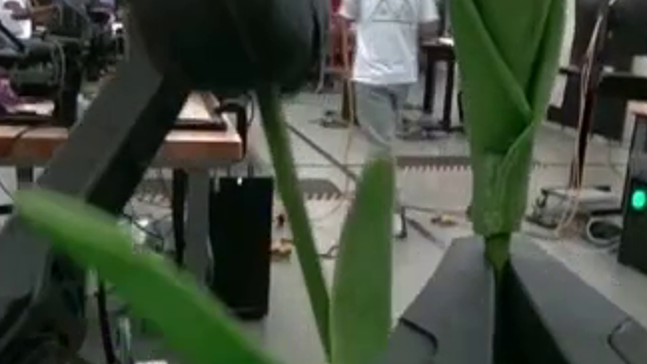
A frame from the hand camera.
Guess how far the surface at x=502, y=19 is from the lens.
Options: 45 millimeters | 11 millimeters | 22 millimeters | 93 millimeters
93 millimeters
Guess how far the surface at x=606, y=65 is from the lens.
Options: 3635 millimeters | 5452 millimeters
3635 millimeters
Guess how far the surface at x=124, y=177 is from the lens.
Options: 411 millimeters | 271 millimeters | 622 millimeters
411 millimeters
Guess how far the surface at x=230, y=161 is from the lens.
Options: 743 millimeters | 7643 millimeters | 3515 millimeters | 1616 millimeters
1616 millimeters
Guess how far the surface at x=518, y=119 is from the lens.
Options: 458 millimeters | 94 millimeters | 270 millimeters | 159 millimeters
94 millimeters
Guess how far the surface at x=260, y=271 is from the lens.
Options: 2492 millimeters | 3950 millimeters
2492 millimeters
